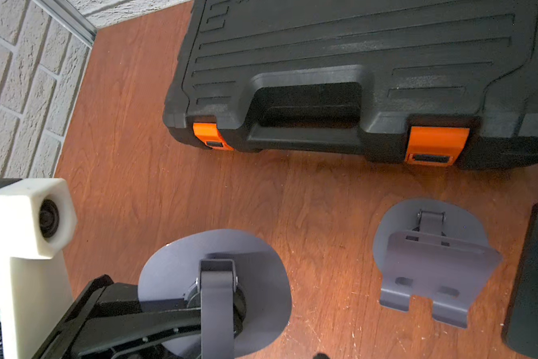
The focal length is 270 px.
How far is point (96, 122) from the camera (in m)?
0.533
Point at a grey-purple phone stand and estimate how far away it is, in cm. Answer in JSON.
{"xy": [436, 258], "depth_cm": 18.3}
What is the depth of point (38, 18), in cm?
57.9
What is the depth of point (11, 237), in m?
0.117
